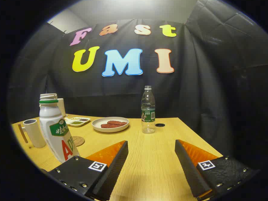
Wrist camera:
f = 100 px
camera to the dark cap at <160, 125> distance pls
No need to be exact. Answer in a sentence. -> The photo places the dark cap at <160, 125> at a depth of 0.49 metres.
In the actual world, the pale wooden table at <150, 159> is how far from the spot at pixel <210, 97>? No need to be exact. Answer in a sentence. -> As the crow flies, the pale wooden table at <150, 159> to the spot at pixel <210, 97> is 0.78 metres.
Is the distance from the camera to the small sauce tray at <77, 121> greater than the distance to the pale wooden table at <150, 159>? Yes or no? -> yes
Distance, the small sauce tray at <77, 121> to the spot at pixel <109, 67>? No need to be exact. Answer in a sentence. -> The distance from the small sauce tray at <77, 121> to the spot at pixel <109, 67> is 0.58 metres.
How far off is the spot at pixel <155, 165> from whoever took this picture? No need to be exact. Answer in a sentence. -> From the viewpoint of this photo, the spot at pixel <155, 165> is 0.18 metres away.
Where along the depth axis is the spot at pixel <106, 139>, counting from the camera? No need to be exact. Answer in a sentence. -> The spot at pixel <106, 139> is at a depth of 0.33 metres.
